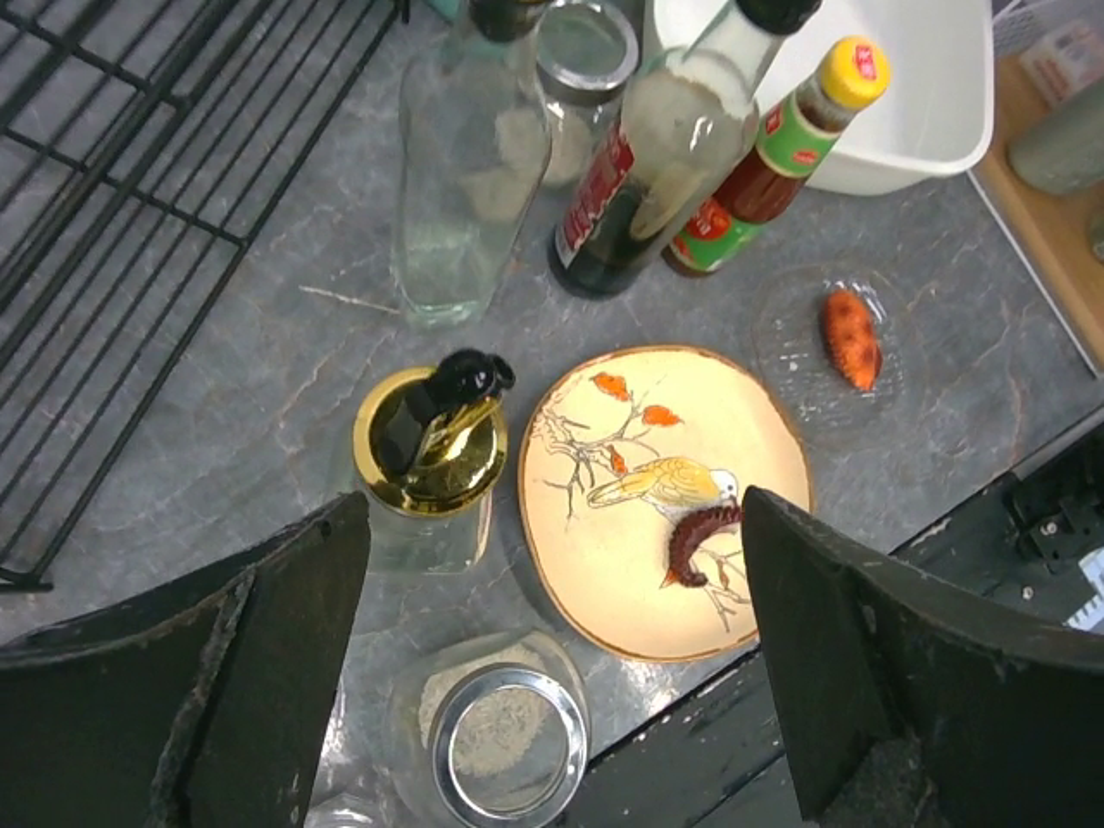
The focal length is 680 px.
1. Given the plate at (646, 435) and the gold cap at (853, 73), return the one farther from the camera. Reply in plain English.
As for the plate at (646, 435) and the gold cap at (853, 73), the farther away is the plate.
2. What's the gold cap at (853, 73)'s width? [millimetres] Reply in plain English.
The real width of the gold cap at (853, 73) is roughly 35 millimetres.
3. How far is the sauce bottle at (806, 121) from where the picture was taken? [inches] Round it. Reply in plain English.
In this image, the depth of the sauce bottle at (806, 121) is roughly 13 inches.
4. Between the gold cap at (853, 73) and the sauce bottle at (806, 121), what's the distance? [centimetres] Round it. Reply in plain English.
Measured in 3D, the distance from the gold cap at (853, 73) to the sauce bottle at (806, 121) is 3 centimetres.
